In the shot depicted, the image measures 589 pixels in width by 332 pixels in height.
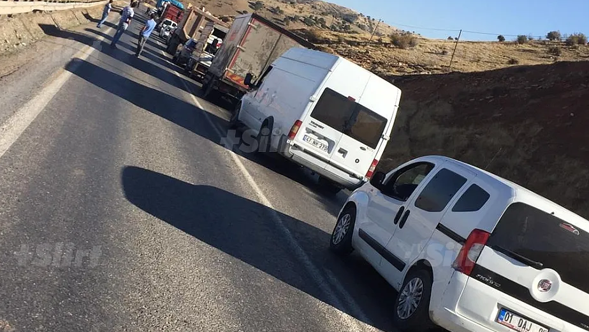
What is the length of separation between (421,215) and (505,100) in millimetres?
22443

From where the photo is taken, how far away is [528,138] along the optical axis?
21608 millimetres

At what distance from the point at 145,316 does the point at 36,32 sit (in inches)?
771

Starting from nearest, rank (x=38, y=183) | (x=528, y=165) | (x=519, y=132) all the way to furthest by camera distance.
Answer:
1. (x=38, y=183)
2. (x=528, y=165)
3. (x=519, y=132)

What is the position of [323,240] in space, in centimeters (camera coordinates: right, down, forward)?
(42, 107, 897)

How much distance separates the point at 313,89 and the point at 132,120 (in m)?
3.63

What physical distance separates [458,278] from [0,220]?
4.13 metres

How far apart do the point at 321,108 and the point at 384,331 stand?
663 cm

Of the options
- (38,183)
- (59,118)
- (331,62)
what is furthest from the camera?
(331,62)

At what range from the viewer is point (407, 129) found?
24865 millimetres

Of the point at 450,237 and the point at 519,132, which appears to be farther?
the point at 519,132

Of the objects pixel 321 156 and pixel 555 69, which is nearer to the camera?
pixel 321 156

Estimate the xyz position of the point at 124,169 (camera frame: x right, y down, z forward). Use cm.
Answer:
(-235, 5, 865)

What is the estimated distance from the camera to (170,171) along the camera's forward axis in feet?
31.2

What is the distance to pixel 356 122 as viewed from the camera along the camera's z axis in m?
12.3

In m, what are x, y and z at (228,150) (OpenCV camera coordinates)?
(-1.38, -0.31, 13.04)

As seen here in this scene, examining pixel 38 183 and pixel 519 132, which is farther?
pixel 519 132

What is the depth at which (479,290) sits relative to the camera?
18.5ft

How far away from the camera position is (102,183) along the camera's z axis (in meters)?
7.64

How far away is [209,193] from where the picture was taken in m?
9.02

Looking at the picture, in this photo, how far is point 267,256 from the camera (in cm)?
713

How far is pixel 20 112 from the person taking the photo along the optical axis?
959cm

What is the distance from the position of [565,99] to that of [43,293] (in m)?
24.5
